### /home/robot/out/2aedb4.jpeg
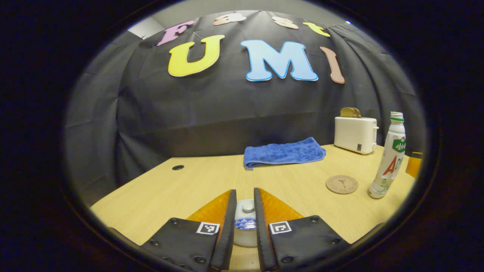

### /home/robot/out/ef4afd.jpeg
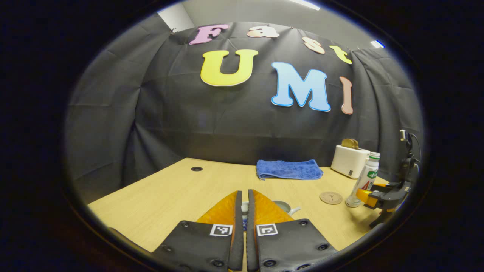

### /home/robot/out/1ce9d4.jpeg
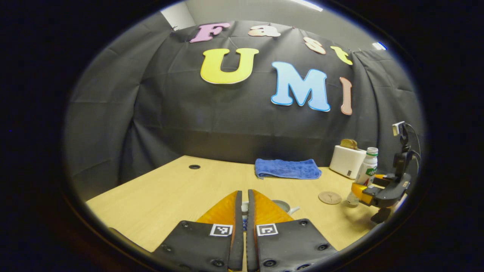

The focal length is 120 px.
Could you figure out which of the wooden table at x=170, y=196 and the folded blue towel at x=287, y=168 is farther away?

the folded blue towel

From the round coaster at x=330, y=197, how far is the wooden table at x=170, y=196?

520 millimeters

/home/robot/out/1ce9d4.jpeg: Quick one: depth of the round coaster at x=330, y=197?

285 millimeters

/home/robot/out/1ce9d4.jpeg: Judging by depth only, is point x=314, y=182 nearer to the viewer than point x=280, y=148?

yes

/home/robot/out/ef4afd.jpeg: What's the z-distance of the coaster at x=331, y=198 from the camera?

282 millimeters

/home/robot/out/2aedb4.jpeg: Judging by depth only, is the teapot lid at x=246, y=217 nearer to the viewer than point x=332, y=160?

yes

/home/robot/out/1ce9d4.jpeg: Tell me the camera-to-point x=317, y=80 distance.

575 millimeters

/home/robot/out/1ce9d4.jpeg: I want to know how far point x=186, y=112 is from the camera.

648 millimeters

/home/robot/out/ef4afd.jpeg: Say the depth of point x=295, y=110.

618 millimeters

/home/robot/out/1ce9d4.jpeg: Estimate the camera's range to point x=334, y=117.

597 millimeters

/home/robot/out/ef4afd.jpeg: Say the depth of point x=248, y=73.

615 millimeters

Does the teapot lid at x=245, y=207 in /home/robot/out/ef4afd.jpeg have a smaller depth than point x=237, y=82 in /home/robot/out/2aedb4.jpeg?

yes

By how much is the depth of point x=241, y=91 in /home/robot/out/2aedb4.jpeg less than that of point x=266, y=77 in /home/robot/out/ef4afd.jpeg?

86 millimeters

